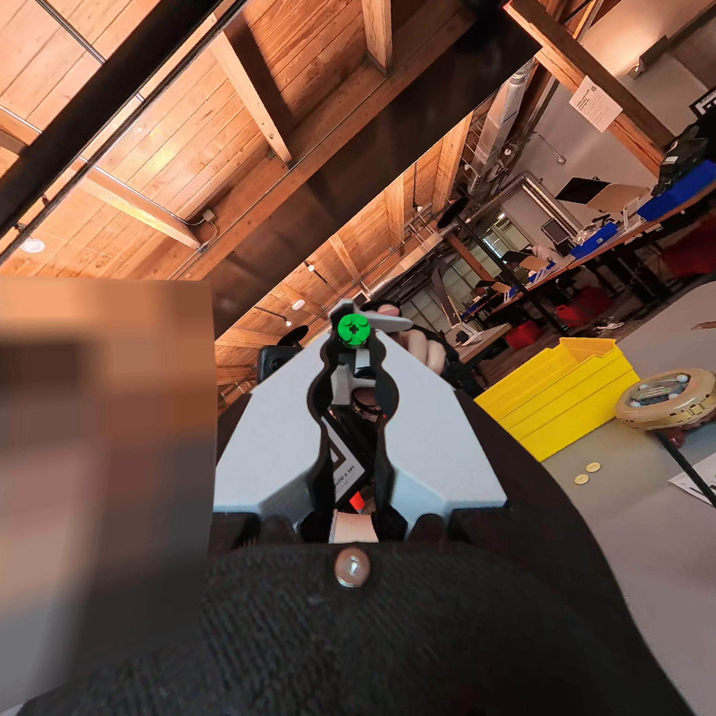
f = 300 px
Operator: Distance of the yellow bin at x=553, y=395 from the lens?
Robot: 48.4 centimeters
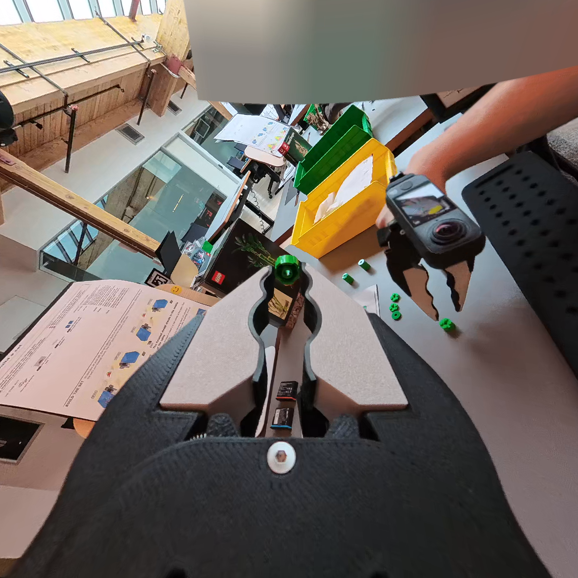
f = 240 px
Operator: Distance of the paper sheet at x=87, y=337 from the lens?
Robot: 48.7 centimeters
